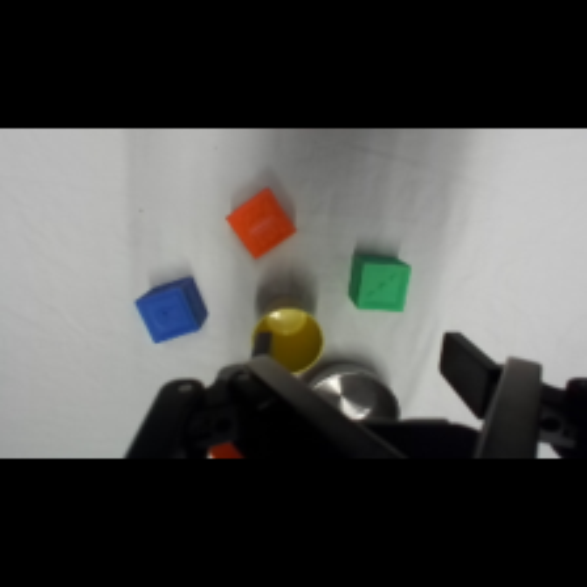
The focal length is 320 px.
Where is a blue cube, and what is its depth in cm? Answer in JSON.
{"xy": [171, 310], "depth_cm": 36.4}
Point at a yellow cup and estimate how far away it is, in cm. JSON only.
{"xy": [286, 339], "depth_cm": 42.0}
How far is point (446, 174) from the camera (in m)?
0.39
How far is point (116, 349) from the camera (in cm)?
42.6
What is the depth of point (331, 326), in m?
0.43
